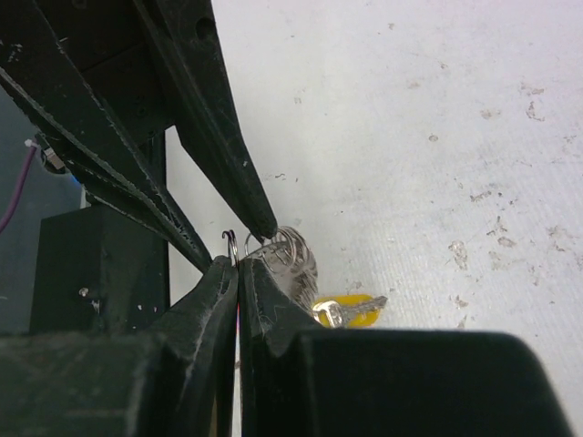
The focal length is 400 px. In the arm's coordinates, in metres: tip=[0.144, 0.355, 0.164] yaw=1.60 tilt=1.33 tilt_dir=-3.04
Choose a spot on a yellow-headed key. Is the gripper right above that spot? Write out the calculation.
Yellow-headed key: at (350, 309)
Where the gripper would land: (301, 335)
Offset right in the image ≈ 0.036 m
Offset up in the image ≈ 0.016 m
Image right, in the arm's axes = (cos(yaw), sin(yaw)) = (cos(1.60), sin(1.60)) = (-0.029, 1.000)
Image up, in the arm's axes = (-sin(yaw), cos(yaw)) = (-1.000, -0.029)
Move = offset right * image right + offset up * image up = 0.036 * (-0.029, 1.000) + 0.016 * (-1.000, -0.029) = (-0.017, 0.036) m
Target = tip + move = (0.144, 0.355) + (-0.017, 0.036) = (0.127, 0.391) m
Distance to move = sqrt((-0.017)^2 + 0.036^2) = 0.040 m
Lined up (within 0.02 m)? 0.040 >= 0.02, so no
